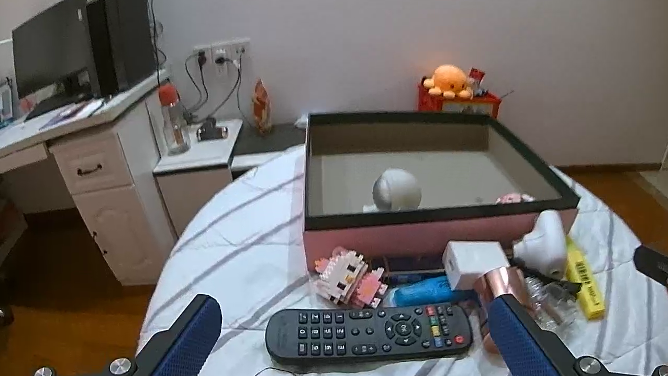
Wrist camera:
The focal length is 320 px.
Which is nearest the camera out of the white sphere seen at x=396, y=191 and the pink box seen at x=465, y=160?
The white sphere.

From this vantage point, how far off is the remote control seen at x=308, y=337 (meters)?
0.211 meters.

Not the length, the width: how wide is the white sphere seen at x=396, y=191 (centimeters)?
4.2 centimeters.

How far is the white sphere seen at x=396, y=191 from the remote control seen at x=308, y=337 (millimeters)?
139 millimeters.

